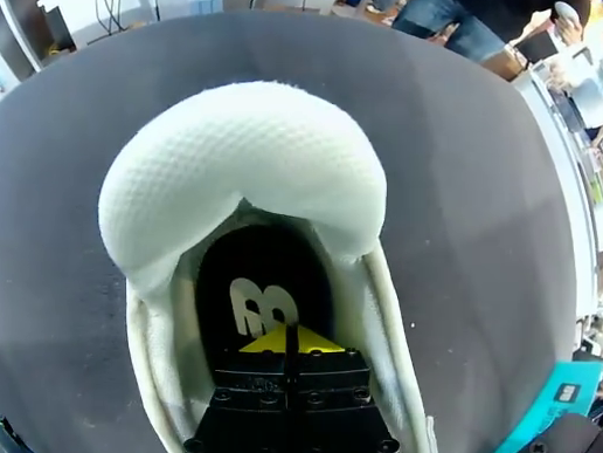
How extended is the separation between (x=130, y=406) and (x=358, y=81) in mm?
316

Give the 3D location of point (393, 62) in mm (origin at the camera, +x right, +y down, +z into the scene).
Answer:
(106, -187, 224)

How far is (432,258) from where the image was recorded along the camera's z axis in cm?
17.6

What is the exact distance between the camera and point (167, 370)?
0.073 meters

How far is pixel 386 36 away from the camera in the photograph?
0.239 metres

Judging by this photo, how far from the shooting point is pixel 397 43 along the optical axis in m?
0.241

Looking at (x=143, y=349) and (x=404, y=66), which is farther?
(x=404, y=66)

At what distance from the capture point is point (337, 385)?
0.070m

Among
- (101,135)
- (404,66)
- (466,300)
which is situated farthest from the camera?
(404,66)

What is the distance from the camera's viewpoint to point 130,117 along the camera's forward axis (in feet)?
0.453

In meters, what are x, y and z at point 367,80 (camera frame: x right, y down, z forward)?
(0.064, -0.140, 0.202)

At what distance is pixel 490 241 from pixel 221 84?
290 mm

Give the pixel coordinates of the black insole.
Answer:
(254, 262)

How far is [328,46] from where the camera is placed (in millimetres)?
203

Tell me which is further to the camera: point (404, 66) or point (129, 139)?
point (404, 66)

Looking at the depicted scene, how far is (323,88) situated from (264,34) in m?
0.089

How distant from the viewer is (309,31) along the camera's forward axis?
0.203 m

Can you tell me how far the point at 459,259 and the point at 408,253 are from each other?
0.063m
